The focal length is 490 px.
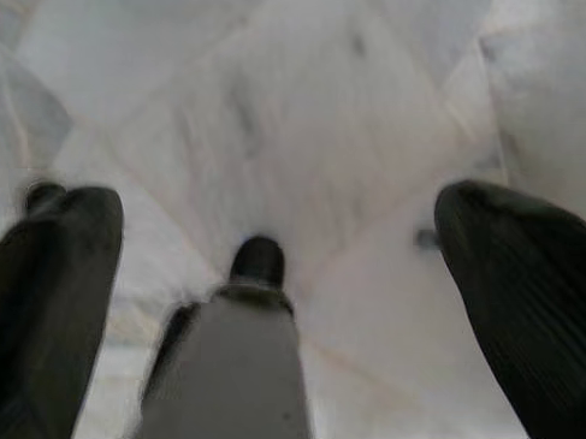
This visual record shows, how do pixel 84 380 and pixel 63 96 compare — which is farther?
pixel 63 96

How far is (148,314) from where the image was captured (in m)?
0.664

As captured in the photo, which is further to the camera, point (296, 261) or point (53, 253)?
point (296, 261)

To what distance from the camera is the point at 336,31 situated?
63.2cm

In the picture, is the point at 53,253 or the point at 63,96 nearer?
the point at 53,253

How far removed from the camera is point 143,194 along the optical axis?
0.649 meters

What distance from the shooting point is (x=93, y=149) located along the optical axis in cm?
64.3

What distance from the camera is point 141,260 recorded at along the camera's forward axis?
2.155 ft

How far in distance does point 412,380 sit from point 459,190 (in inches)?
25.01

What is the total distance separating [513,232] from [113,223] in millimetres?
72

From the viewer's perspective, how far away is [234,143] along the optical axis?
0.643m

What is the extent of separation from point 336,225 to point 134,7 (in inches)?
15.42

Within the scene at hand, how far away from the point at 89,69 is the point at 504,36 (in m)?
0.541

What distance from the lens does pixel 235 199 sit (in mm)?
650

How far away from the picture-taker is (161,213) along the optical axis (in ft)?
2.136

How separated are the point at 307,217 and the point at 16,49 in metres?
0.453

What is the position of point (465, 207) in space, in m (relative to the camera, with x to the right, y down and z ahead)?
(0.031, -0.002, 0.090)

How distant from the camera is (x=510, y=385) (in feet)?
0.258

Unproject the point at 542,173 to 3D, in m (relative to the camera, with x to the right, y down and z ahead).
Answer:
(0.320, -0.059, 0.653)

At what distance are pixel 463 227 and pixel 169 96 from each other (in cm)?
60.4

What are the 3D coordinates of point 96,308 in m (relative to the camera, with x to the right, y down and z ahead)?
(-0.034, 0.016, 0.083)
